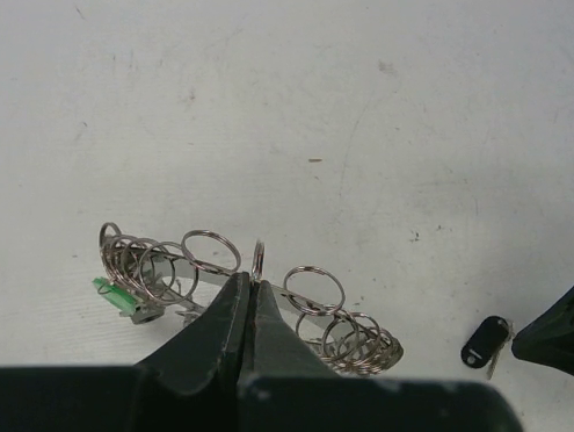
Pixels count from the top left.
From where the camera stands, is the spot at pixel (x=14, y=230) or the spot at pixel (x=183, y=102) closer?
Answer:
spot at pixel (x=14, y=230)
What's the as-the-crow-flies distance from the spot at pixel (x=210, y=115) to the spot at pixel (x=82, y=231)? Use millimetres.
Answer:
150
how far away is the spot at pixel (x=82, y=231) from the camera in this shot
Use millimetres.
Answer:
359
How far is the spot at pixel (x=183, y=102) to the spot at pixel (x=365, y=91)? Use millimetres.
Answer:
174
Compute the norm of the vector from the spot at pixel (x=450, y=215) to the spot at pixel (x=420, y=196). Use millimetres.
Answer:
32
